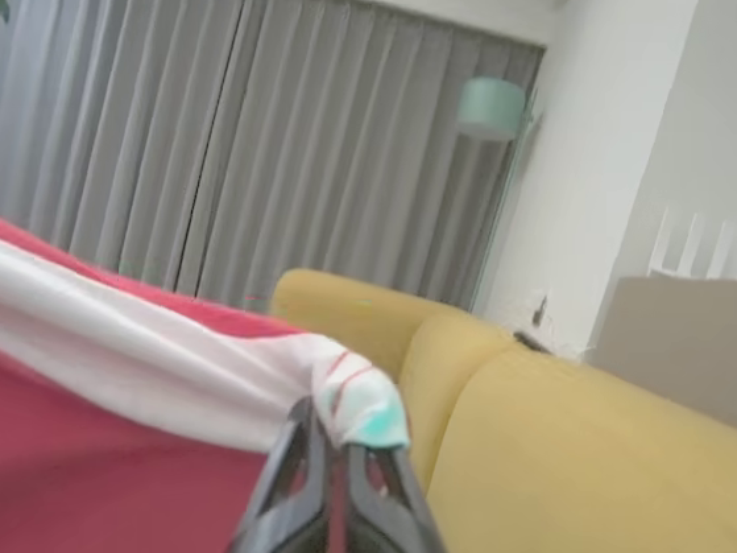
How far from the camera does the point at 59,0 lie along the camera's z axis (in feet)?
11.374

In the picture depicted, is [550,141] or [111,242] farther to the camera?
[111,242]

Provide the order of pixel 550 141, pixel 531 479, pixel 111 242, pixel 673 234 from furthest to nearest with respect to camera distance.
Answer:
1. pixel 111 242
2. pixel 550 141
3. pixel 673 234
4. pixel 531 479

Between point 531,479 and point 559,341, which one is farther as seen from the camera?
point 559,341

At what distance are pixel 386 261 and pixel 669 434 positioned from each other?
2857 mm

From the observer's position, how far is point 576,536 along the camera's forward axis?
0.613 meters

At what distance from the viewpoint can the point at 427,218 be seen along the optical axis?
3514 mm

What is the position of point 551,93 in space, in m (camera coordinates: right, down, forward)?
(0.787, -0.782, 2.984)

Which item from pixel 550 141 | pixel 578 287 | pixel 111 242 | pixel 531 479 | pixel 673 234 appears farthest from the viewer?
pixel 111 242

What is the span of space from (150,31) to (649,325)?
9.980 ft

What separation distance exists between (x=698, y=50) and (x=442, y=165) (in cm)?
194.9

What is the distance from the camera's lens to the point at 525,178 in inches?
117.67

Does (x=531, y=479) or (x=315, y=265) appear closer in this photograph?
(x=531, y=479)

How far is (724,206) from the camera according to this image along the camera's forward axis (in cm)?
159.5

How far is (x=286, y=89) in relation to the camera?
3.503m

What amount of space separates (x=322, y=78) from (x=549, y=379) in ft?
9.134

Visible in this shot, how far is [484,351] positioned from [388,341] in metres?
1.126

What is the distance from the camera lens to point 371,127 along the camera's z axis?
350.9 centimetres

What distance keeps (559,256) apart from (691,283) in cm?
84.4

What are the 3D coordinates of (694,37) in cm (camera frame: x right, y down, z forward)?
(74.4, -54.1, 160.3)

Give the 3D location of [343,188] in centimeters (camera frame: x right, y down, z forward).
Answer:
(-13.6, -45.6, 350.5)

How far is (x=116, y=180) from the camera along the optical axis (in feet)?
11.407

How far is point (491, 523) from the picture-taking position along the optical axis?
87.3 centimetres
